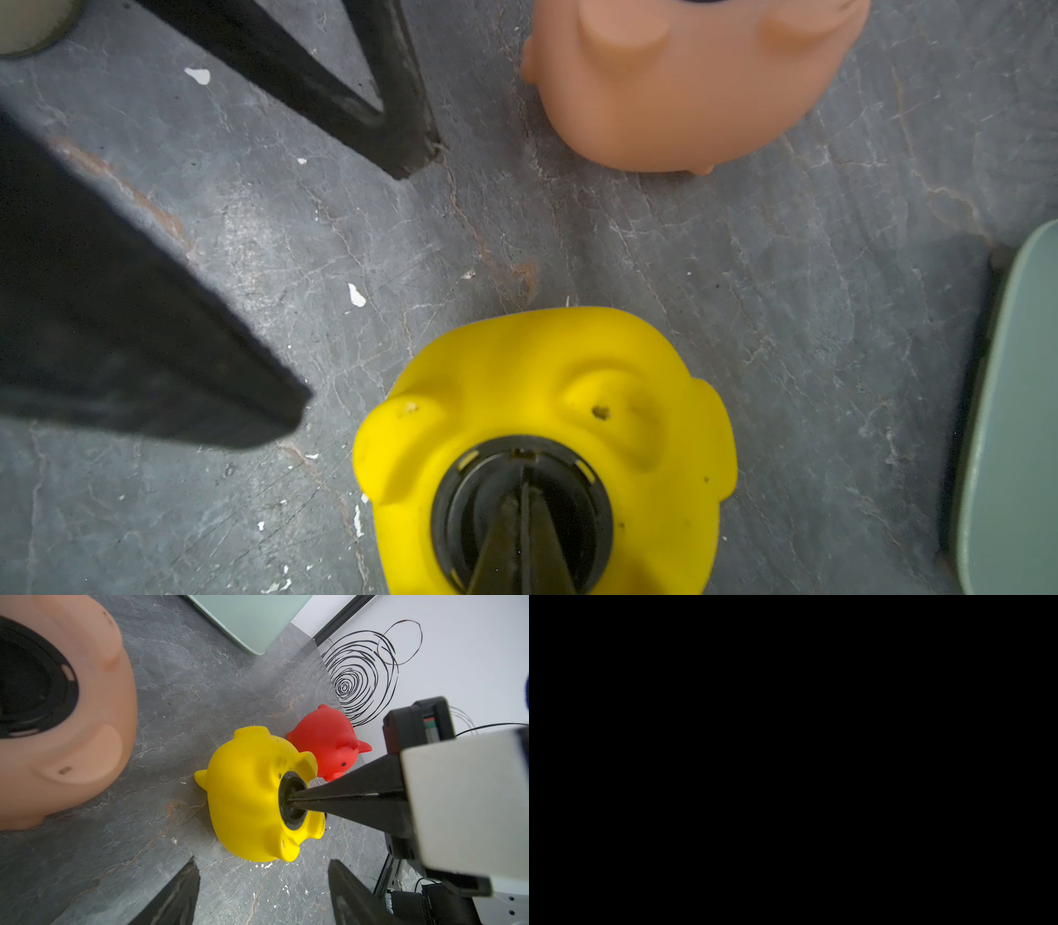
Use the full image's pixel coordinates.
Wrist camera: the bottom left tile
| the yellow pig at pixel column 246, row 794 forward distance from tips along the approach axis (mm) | 49 |
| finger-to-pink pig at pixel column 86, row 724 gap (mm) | 102 |
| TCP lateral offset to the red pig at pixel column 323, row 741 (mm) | right by 95 |
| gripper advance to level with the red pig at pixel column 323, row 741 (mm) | 210 |
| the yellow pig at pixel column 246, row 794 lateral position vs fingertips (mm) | left by 12 |
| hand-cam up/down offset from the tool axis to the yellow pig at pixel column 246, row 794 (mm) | up by 6 |
